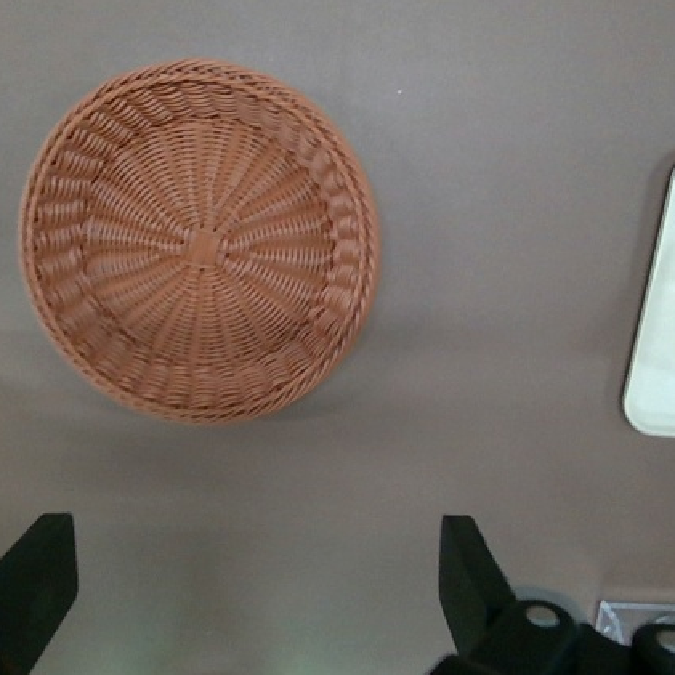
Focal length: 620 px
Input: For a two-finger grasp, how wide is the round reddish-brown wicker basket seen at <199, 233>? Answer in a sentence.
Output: The true width of the round reddish-brown wicker basket seen at <199, 233> is 11.3in.
